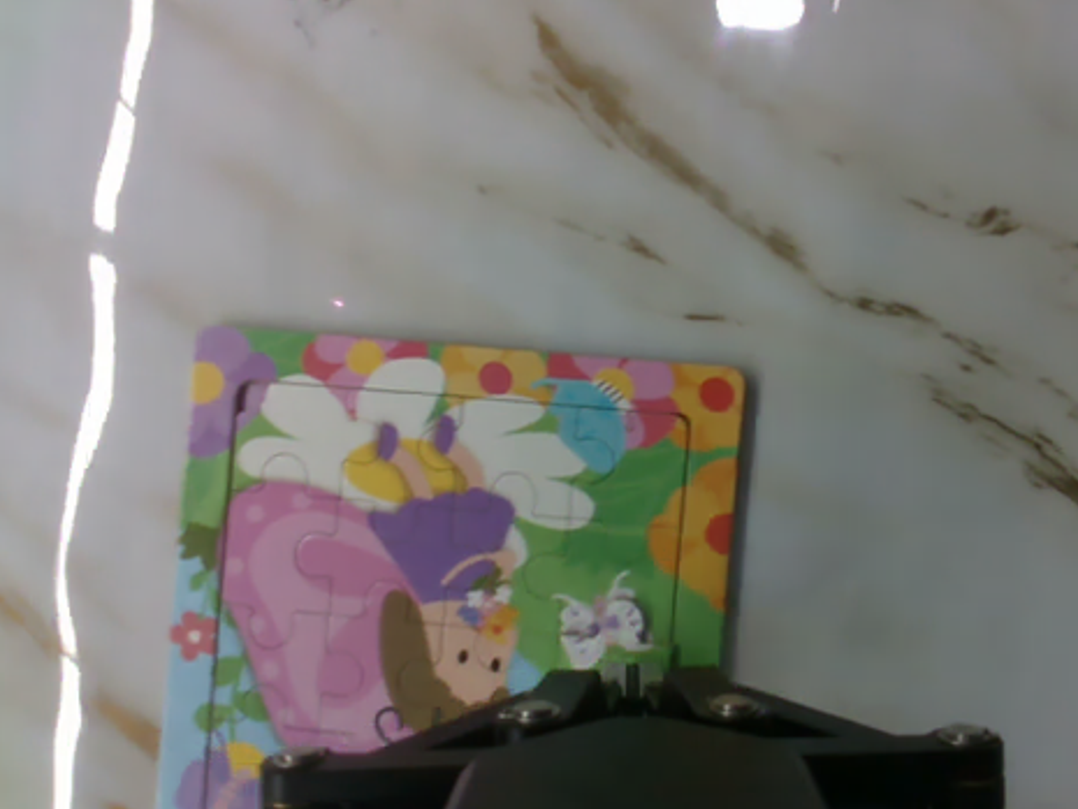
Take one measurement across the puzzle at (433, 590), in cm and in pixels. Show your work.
Actual size ≈ 14.5 cm
Edge pixels: (180, 570), (721, 614)
Size in pixels = √((721 - 180)² + (614 - 570)²) = 543 px
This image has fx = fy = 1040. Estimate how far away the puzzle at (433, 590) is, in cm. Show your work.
Depth = focal length · actual size / size in pixels = 1040 · 14.5 / 543 = 27.8 cm
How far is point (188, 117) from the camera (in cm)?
28.6
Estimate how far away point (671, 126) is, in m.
0.275
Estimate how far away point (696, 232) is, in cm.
27.4
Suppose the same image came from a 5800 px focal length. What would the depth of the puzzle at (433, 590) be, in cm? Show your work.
Depth = focal length · actual size / size in pixels = 5800 · 14.5 / 543 = 154.9 cm
